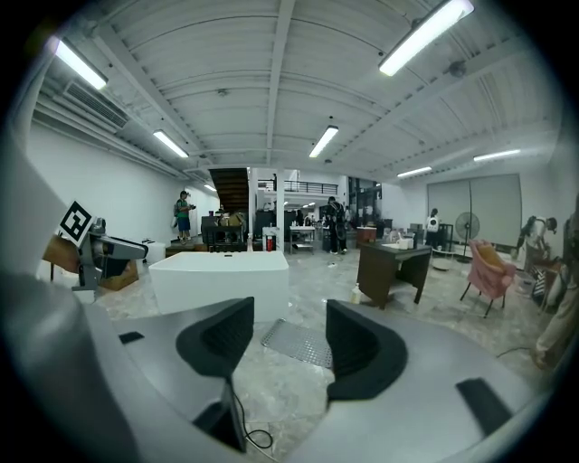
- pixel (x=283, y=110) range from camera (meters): 1.88
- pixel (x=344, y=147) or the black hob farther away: black hob not found
